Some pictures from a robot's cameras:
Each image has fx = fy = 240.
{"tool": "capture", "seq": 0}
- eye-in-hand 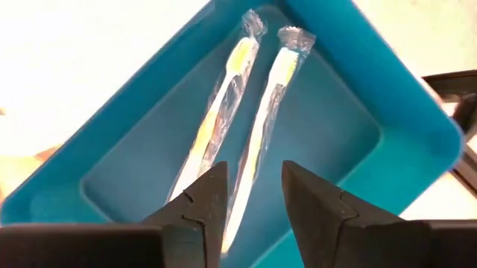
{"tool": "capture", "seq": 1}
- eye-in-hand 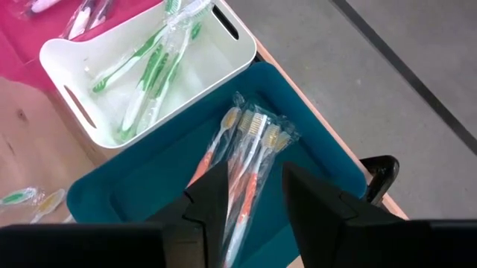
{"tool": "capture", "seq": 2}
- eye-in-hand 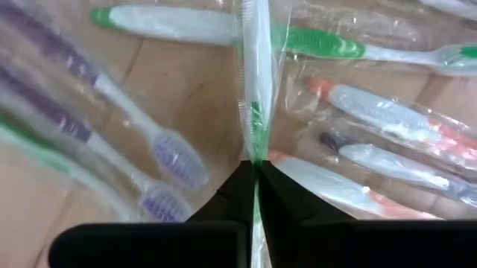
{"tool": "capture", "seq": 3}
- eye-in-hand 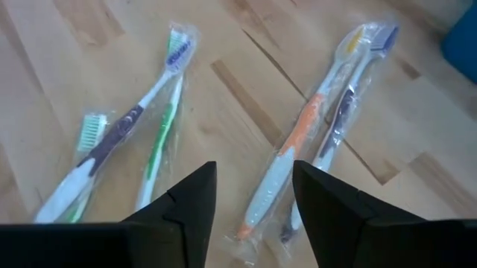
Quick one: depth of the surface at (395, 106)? That's 0.184 metres.
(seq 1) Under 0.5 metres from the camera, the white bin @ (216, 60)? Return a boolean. true
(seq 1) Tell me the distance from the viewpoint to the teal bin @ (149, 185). Its depth is about 0.294 metres.
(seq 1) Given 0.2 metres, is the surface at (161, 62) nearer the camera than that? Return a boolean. false
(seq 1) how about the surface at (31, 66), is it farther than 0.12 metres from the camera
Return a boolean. true
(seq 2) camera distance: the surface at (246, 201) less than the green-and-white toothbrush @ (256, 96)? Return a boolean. true
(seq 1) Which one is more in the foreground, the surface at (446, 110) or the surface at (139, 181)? Looks like the surface at (139, 181).
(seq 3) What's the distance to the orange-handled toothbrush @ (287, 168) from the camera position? About 0.169 metres.
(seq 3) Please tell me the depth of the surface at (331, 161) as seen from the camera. I'd estimate 0.171 metres.
